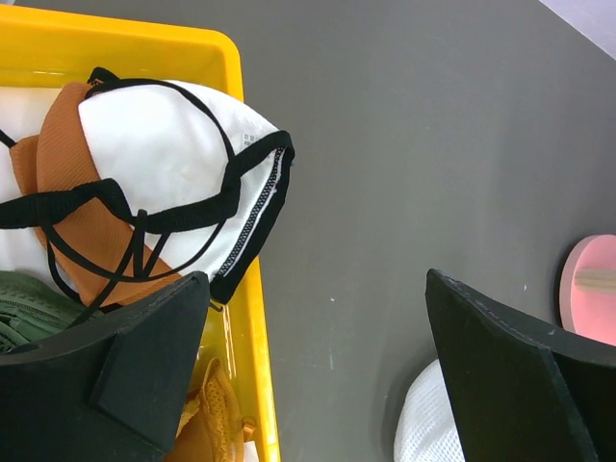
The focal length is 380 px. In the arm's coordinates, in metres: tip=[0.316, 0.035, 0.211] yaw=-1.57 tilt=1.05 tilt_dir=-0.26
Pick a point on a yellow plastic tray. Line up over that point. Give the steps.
Yellow plastic tray: pixel (50, 48)
Going straight down, the gripper lands at: (245, 278)
Error right in the picture ≈ -0.131 m
Error up in the picture ≈ 0.153 m
Picture right, in the arm's axes = (cos(yaw), sin(yaw)) = (cos(-1.57), sin(-1.57)) = (0.001, -1.000)
Picture up, in the arm's axes = (-sin(yaw), cos(yaw)) = (1.000, 0.001)
Move = error right × picture right + error up × picture up = -0.131 × (0.001, -1.000) + 0.153 × (1.000, 0.001) = (0.153, 0.131) m
Goal = tip + move = (0.316, 0.035) + (0.153, 0.131) = (0.469, 0.166) m
Distance to move = √(0.153² + 0.131²) = 0.201 m
Lined up to begin with (within 0.02 m)? 0.201 ≥ 0.02, so no
